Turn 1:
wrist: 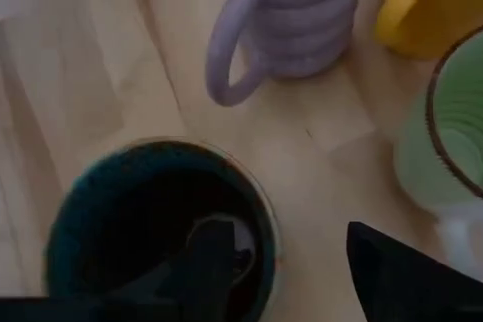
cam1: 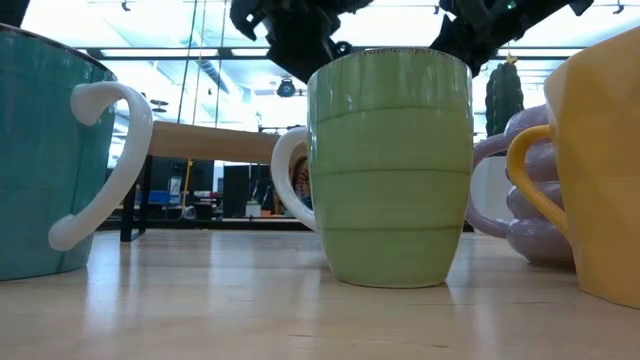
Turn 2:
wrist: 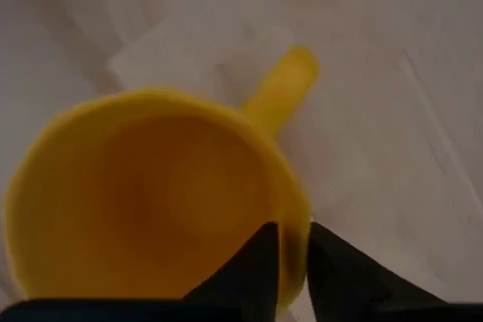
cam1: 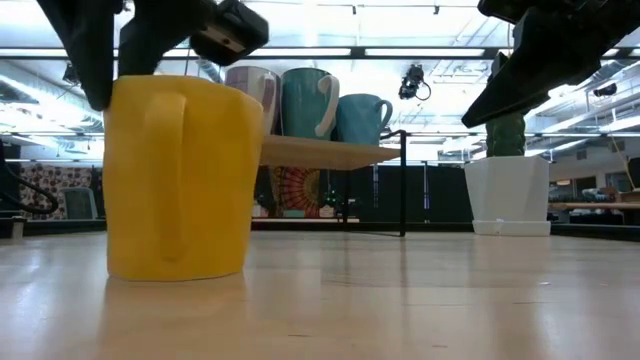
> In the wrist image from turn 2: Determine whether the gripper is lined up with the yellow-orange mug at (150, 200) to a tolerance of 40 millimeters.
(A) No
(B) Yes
(A)
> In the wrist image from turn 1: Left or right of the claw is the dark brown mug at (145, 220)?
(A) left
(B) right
(A)
